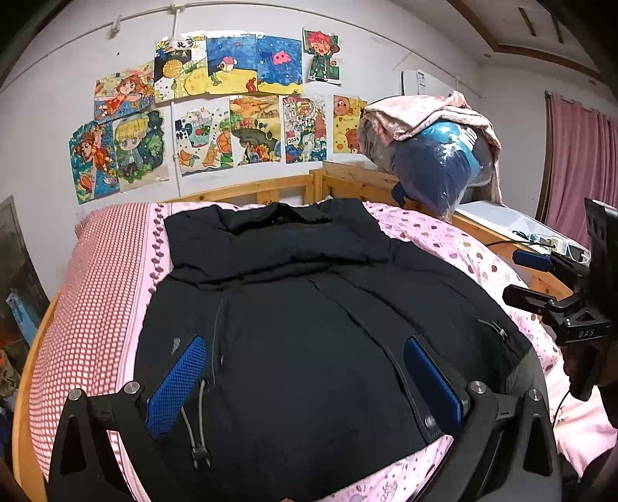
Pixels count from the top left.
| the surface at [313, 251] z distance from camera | 40 centimetres |
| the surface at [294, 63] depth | 89 centimetres |
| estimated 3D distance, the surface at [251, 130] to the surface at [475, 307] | 113 centimetres |
